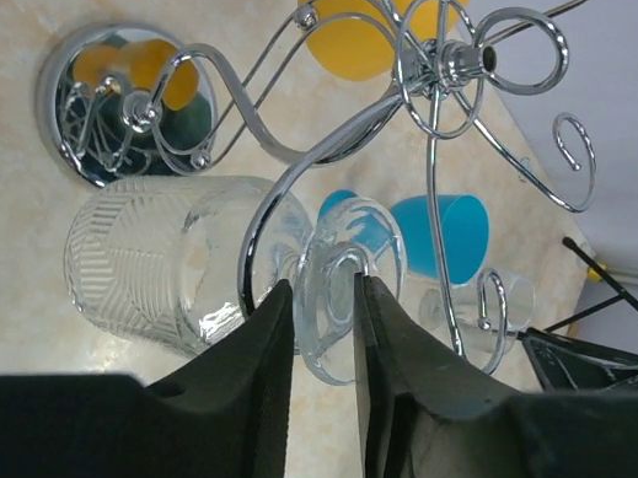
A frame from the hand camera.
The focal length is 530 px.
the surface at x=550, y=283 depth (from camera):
95.5 cm
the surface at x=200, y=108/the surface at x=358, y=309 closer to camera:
the surface at x=358, y=309
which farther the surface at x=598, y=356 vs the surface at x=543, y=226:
the surface at x=543, y=226
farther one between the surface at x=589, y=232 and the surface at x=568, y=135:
the surface at x=589, y=232
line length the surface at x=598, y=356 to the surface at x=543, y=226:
27.3 cm
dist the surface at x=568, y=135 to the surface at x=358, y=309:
78.6 cm
